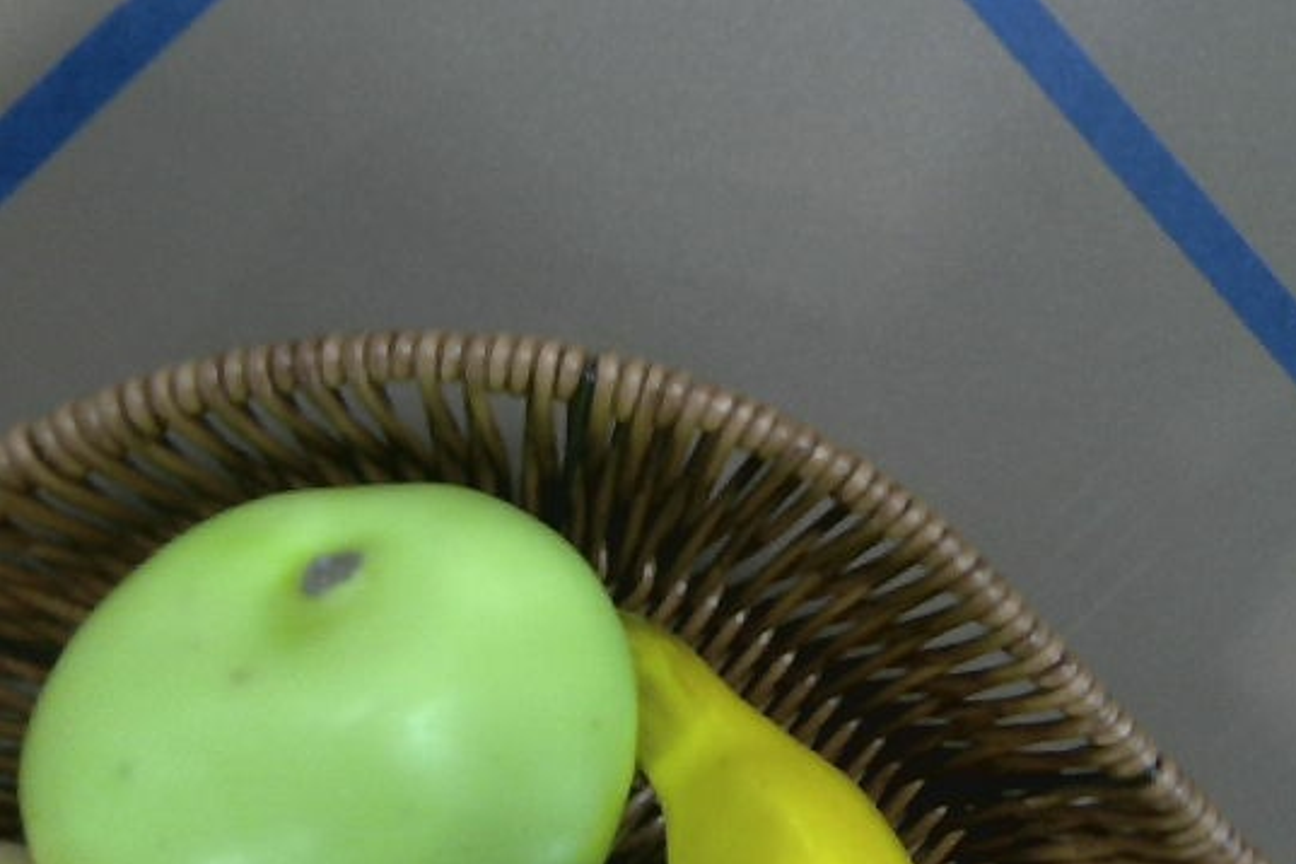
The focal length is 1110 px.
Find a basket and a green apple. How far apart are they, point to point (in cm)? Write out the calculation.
Basket: at (734, 527), depth ≈ 17.5 cm
Green apple: at (348, 708), depth ≈ 12.6 cm
Gap across the image ≈ 4.4 cm
Depth gap = 17.5 - 12.6 = 4.9 cm
Straight-line distance = √(gap across the image² + depth gap²) = √(4.4² + 4.9²) = 6.6 cm
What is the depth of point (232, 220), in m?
0.19
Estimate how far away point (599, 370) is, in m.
0.15
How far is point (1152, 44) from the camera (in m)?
0.20
